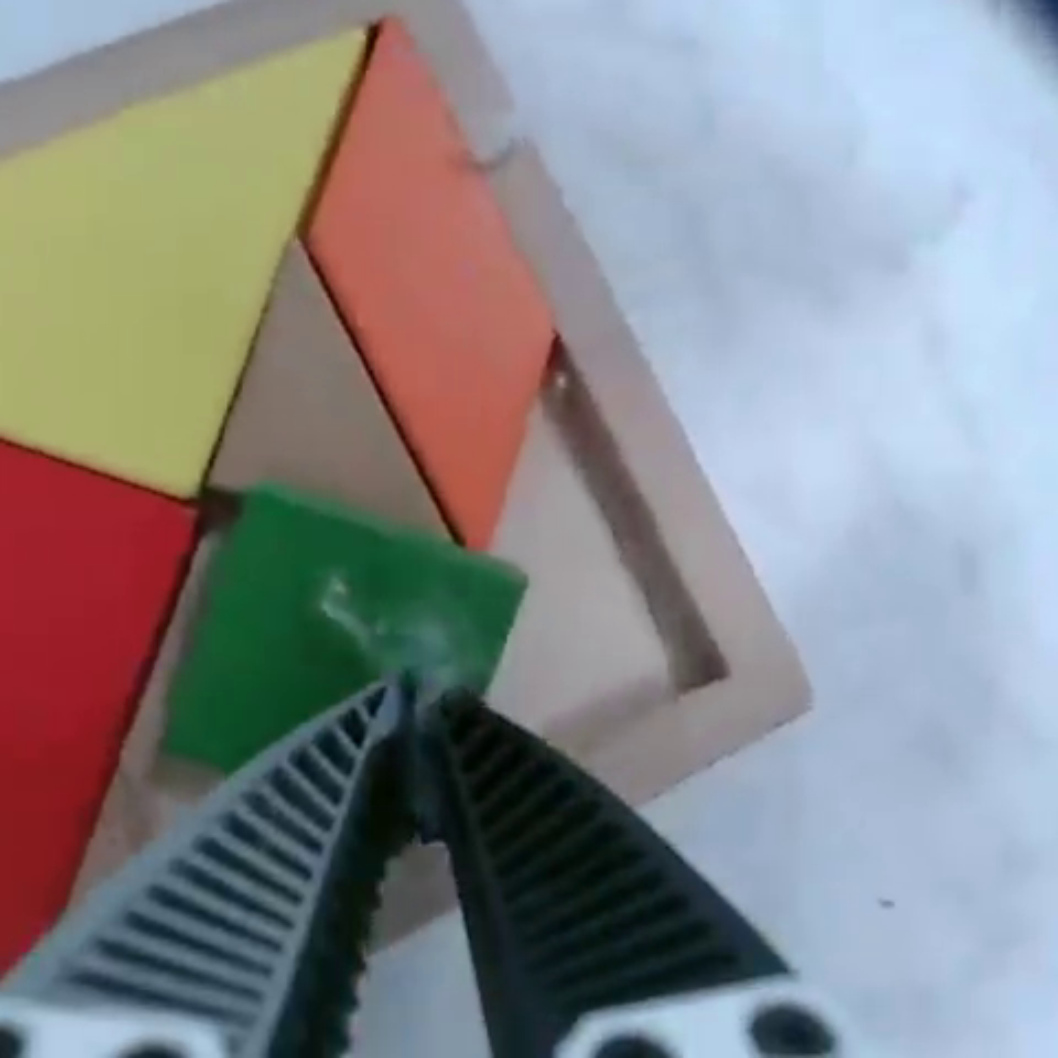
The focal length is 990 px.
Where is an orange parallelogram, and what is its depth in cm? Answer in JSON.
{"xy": [430, 289], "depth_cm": 12.8}
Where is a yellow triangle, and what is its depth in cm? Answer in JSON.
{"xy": [78, 274], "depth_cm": 12.3}
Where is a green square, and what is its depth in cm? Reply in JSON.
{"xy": [329, 629], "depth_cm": 12.2}
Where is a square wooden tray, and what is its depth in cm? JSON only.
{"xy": [649, 554], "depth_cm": 13.5}
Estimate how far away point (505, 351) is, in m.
0.129
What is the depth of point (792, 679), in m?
0.133
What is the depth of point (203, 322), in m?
0.124
